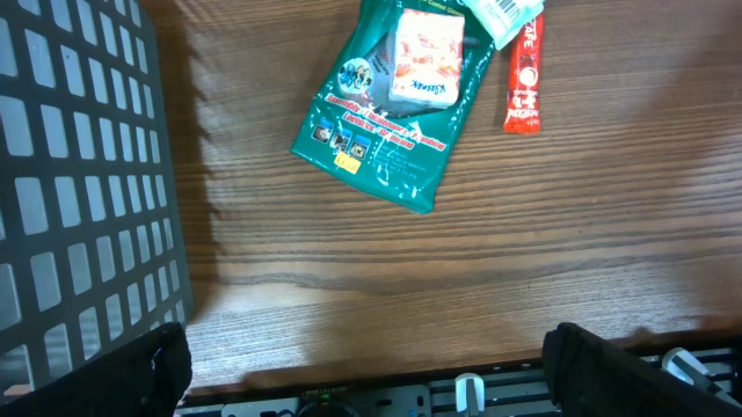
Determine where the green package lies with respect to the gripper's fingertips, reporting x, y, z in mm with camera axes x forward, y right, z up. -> (237, 6, 96)
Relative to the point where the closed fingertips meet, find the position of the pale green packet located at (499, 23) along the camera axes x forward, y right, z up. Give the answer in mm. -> (218, 108, 190)
